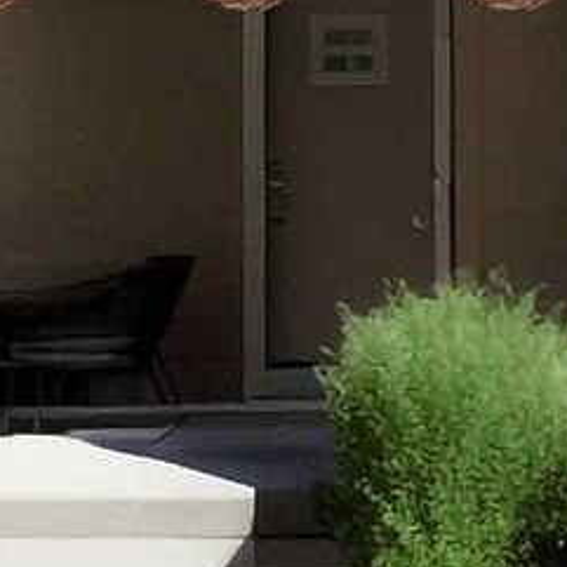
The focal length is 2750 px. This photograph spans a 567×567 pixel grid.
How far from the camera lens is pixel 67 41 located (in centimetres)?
1457

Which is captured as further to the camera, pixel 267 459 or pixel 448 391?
pixel 267 459

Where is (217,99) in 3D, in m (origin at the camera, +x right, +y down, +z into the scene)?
(-0.35, -0.96, 14.43)

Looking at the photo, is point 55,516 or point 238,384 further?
point 238,384

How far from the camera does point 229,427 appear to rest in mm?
11272

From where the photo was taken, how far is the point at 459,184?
41.8ft

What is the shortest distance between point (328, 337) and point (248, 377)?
471 mm

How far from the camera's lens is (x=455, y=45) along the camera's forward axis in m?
13.1

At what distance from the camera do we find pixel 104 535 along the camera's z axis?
8917 mm

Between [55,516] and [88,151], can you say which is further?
[88,151]

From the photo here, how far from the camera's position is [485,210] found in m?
11.4

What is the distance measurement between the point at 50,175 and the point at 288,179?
4.26 ft

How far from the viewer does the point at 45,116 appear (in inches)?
576

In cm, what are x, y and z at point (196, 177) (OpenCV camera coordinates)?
(-46, -56, 1446)

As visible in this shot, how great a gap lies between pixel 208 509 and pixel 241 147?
566cm

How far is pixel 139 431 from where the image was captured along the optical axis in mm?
10649

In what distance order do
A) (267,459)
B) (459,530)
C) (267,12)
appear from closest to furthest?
(459,530) → (267,459) → (267,12)

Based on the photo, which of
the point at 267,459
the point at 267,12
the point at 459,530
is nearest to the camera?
the point at 459,530

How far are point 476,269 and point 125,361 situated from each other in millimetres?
1545

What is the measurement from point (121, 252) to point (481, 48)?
354 cm

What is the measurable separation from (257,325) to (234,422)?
2753mm

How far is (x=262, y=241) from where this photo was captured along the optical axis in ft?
46.9

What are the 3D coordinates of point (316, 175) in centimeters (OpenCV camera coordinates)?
(17, -56, 1430)
